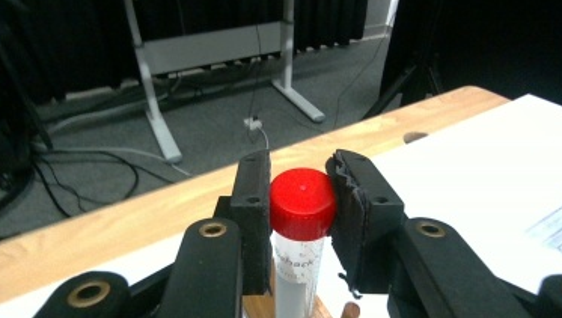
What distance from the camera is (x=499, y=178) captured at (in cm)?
39.5

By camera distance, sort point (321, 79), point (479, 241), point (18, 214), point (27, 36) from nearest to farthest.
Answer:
1. point (479, 241)
2. point (18, 214)
3. point (27, 36)
4. point (321, 79)

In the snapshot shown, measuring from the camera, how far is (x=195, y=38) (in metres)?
1.540

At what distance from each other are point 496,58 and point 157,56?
1371mm

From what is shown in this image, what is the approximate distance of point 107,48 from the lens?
1770mm

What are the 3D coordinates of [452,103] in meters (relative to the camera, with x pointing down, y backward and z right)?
(-0.098, -0.585, 0.301)

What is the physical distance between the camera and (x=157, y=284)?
6.7cm

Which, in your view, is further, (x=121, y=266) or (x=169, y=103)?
(x=169, y=103)

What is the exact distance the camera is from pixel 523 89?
108.9 cm

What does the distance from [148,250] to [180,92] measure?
1.726m

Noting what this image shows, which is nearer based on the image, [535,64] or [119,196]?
[535,64]

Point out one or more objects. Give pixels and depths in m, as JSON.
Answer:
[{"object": "red-capped tube", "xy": [299, 243], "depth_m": 0.092}]

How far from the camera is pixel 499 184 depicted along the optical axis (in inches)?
15.22

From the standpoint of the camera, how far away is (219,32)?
157.8 centimetres

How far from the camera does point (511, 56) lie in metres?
1.109

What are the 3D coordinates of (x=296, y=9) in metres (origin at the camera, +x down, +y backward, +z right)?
(-0.983, -2.185, 0.097)

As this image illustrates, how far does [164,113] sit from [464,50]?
55.62 inches

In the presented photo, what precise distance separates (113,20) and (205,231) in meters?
2.007
